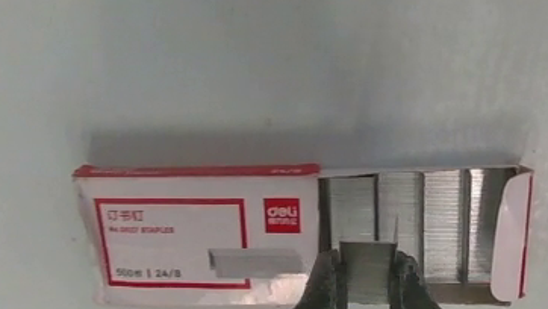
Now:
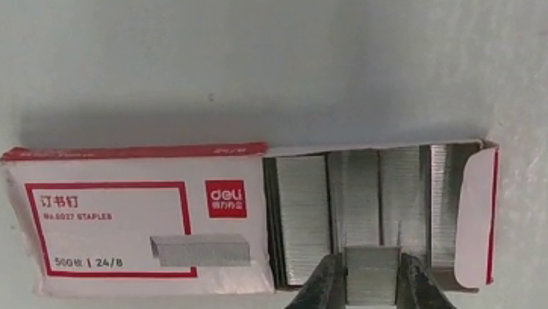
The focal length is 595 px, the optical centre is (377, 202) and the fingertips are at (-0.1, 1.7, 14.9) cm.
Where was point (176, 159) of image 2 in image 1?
[237, 178]
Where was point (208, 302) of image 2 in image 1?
out of view
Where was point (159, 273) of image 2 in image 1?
[214, 284]
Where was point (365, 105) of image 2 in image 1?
[411, 130]
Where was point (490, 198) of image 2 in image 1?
[525, 219]
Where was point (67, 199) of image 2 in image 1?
[133, 213]
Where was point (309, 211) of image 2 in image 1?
[358, 228]
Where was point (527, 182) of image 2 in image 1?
out of view
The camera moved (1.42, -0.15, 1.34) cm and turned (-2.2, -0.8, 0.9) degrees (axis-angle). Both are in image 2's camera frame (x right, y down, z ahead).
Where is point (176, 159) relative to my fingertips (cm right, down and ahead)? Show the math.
Same point in image 1: (237, 178)
Lens distortion: small
Without the rotation = (237, 178) rotated by (2.2, 0.8, -0.9) degrees = (245, 157)
Disparity in x = 245 − 176 = 69 px
Pixels from centre = 245 − 377 = -132 px
Depth = (focal length × move right − pixels from centre × move ahead) ÷ disparity = (595 × 1.42 − (-132) × 1.34) ÷ 69 = (844.9 − (-176.88)) ÷ 69 = 1021.78 ÷ 69 = 14.8 cm
Right of the camera = (x − centre x) × depth ÷ focal length = (176 − 377) × 14.8 ÷ 595 = -5.0 cm
Down from the camera = (y − centre y) × depth ÷ focal length = (159 − 202) × 14.8 ÷ 595 = -1.1 cm
From the fingertips = (right, down, depth) − fingertips = (-5.0, -1.1, 14.8) − (-0.1, 1.7, 14.9) = (-4.9, -2.8, -0.1) cm
Between the fingers? no
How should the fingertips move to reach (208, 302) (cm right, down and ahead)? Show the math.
Same point in image 1: out of view, so can't triangulate
Depth by eye ≈ 17.2 cm
Right of the camera = (x − centre x) × depth ÷ focal length = (208 − 377) × 17.2 ÷ 595 = -4.9 cm
Down from the camera = (y − centre y) × depth ÷ focal length = (302 − 202) × 17.2 ÷ 595 = 2.9 cm
From the fingertips = (right, down, depth) − fingertips = (-4.9, 2.9, 17.2) − (-0.1, 1.7, 14.9) = (-4.8, 1.2, 2.3) cm
Between the fingers? no
